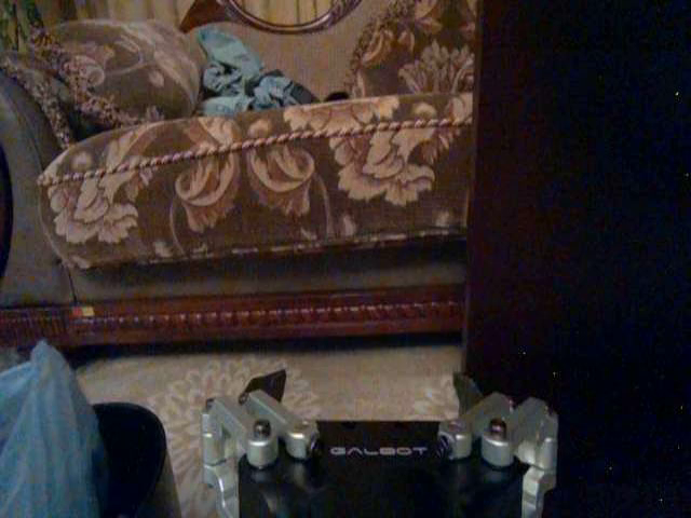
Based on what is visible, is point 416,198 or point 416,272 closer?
point 416,198

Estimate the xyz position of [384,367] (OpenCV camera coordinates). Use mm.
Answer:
(91, 191, 879)

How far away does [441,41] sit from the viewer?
4.004ft

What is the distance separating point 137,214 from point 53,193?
0.183m

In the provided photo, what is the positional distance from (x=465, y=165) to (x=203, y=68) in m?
1.073

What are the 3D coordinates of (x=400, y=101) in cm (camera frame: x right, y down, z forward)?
(10.3, -24.8, 70.5)

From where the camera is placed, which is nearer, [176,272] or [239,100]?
[176,272]

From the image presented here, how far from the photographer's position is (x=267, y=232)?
709 mm

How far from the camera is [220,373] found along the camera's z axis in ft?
2.973

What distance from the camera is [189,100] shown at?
1.040 meters

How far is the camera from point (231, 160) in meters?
0.695

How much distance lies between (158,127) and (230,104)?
19.79 inches

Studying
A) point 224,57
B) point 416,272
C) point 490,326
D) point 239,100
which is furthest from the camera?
point 224,57

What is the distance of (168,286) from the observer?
0.857 m

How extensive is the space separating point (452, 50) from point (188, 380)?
1.149m

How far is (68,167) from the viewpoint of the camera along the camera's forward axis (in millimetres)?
724

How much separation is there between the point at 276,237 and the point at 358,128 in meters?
0.230

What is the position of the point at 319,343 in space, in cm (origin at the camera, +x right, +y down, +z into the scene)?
(-8.3, 16.3, 97.8)

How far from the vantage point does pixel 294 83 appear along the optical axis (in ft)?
4.548

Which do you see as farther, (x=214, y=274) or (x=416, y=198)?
(x=214, y=274)

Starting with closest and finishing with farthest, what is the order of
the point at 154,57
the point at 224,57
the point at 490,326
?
the point at 490,326
the point at 154,57
the point at 224,57

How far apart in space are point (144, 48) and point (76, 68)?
17.4cm

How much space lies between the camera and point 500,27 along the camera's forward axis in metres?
0.373
